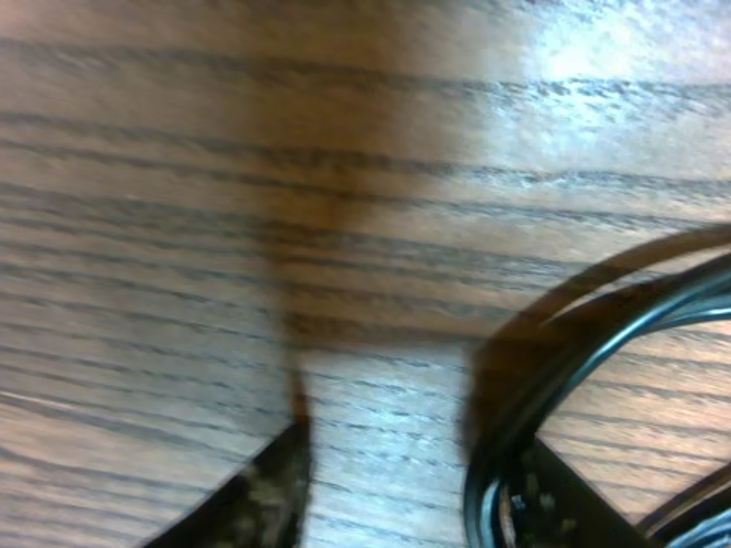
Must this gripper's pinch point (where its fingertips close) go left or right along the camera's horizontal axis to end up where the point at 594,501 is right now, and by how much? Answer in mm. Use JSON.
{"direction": "right", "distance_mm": 21}

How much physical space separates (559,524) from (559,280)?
0.038 meters

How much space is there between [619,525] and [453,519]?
54 mm

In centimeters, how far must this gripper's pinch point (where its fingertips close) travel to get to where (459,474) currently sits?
1.3

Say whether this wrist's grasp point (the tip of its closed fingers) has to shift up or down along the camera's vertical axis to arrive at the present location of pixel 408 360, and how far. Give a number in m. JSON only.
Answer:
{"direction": "up", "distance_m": 0.018}

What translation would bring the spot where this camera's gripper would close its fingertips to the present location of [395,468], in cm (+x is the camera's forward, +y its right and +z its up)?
(0.4, -0.2, -0.5)

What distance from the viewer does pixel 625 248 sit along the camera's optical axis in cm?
7.9

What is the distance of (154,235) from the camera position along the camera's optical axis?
83mm

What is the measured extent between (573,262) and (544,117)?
0.025 m

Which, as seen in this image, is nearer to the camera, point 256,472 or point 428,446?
point 256,472

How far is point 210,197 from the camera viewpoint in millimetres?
80

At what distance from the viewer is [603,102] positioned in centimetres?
7.1

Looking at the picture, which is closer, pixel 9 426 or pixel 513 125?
pixel 513 125

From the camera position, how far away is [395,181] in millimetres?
78

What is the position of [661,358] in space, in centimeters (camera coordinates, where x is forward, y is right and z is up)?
(8.6, 5.5, -1.6)

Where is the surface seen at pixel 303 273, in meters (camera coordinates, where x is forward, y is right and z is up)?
(0.084, -0.010, 0.000)

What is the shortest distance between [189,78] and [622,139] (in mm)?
65

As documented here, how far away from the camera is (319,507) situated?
0.341 feet

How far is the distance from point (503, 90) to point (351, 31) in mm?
23

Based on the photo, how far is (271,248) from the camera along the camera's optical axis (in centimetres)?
8.3

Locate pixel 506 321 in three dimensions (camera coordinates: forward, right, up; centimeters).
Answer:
(8.5, 2.5, -0.8)

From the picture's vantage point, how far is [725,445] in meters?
0.093

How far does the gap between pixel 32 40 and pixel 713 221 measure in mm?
107

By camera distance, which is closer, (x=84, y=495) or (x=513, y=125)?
(x=513, y=125)

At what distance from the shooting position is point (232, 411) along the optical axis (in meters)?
0.096
